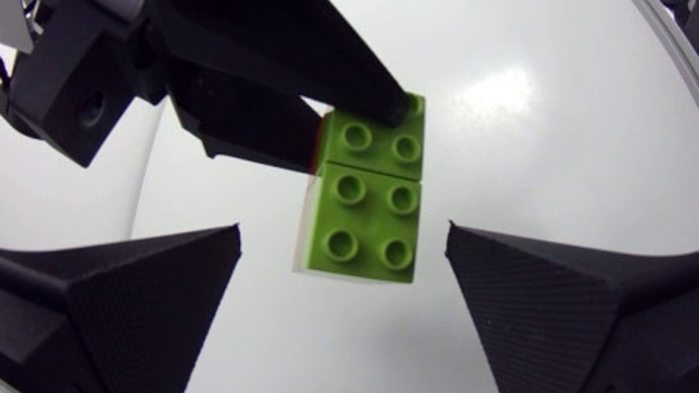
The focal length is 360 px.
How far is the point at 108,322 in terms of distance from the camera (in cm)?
5.0

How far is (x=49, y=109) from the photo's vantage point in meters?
0.09

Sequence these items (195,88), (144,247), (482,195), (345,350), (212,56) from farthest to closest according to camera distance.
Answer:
(345,350) → (482,195) → (195,88) → (212,56) → (144,247)

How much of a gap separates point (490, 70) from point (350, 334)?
23.3cm

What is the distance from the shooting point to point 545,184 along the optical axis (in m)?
0.20

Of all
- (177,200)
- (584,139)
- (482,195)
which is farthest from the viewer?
(177,200)

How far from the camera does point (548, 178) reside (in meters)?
0.20

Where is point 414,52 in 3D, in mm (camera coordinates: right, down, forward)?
(62, -134, 310)

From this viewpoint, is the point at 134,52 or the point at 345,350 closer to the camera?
the point at 134,52

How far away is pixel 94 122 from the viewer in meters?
0.11

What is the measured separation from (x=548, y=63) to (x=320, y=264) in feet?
0.75

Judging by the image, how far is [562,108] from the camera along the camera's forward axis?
20.7 cm

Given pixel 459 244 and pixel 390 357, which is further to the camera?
pixel 390 357

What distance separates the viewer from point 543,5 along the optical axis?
0.23 meters

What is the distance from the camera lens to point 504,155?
22.8cm

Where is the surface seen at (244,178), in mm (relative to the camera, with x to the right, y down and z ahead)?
(-129, -20, 422)

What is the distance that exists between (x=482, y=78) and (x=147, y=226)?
2.021ft

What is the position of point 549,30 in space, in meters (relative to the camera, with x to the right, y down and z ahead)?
(0.160, -0.123, 0.223)

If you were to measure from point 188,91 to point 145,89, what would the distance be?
0.078 feet

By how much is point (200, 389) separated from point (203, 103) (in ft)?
1.19

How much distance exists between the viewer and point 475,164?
0.24 m

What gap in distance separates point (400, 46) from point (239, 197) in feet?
0.83

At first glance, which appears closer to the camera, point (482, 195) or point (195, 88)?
point (195, 88)
